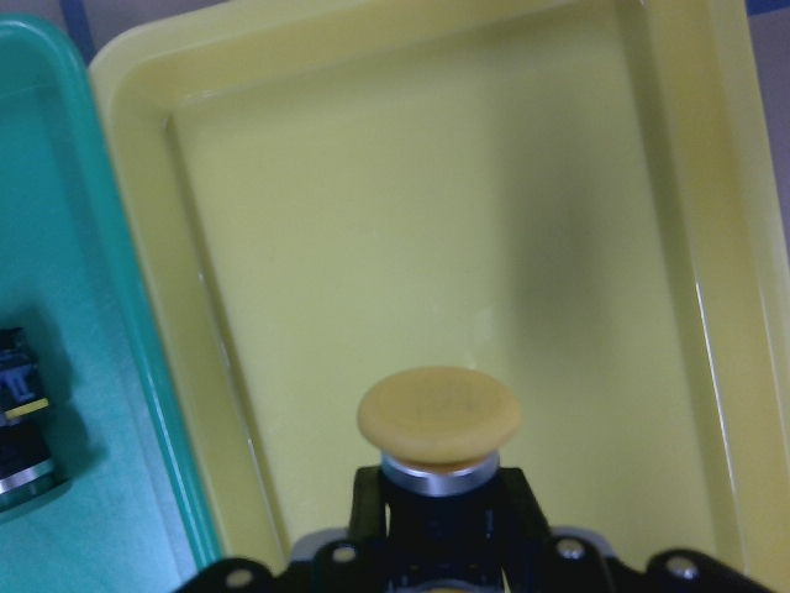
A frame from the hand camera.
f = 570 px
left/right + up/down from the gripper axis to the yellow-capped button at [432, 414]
Left by 0.3 cm / up by 3.0 cm.

